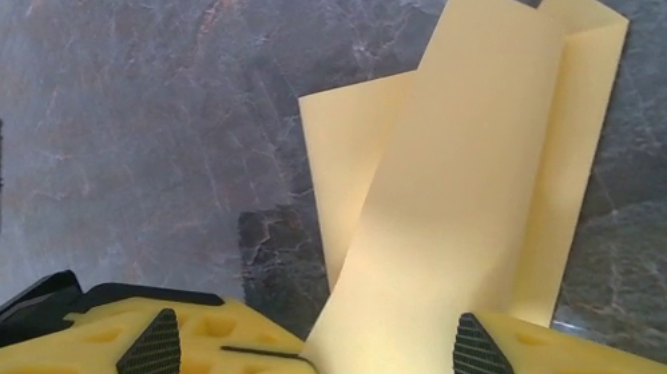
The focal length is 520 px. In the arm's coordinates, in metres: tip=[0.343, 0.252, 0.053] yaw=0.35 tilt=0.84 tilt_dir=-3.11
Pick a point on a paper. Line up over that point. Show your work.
Paper: at (433, 239)
Spot straight below the gripper: (381, 297)
Error right in the picture ≈ 0.008 m
Error up in the picture ≈ 0.014 m
Picture right, in the arm's axes = (cos(yaw), sin(yaw)) = (cos(0.35), sin(0.35)) = (0.939, 0.343)
Picture up, in the arm's axes = (-sin(yaw), cos(yaw)) = (-0.343, 0.939)
Move = error right × picture right + error up × picture up = 0.008 × (0.939, 0.343) + 0.014 × (-0.343, 0.939) = (0.003, 0.016) m
New position = tip + move = (0.343, 0.252) + (0.003, 0.016) = (0.346, 0.268) m
Length of the move = √(0.003² + 0.016²) = 0.016 m
Already lined up (within 0.02 m)? 0.016 < 0.02, so yes
